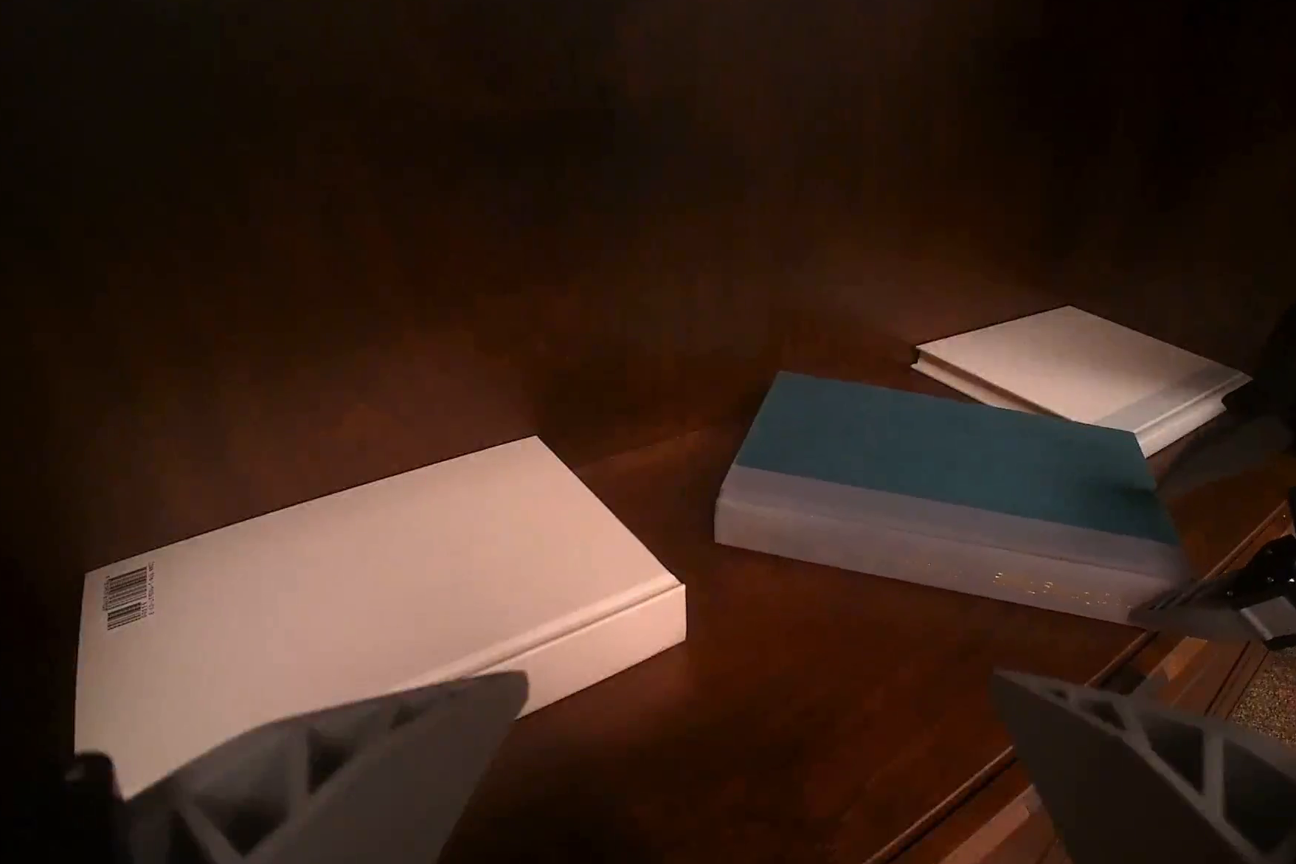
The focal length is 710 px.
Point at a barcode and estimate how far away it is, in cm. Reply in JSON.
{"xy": [130, 590], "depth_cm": 27.9}
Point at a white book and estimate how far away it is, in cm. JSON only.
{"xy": [471, 564], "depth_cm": 30.9}
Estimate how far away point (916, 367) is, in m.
0.59
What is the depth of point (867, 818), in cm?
25.6
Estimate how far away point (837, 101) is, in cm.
42.4
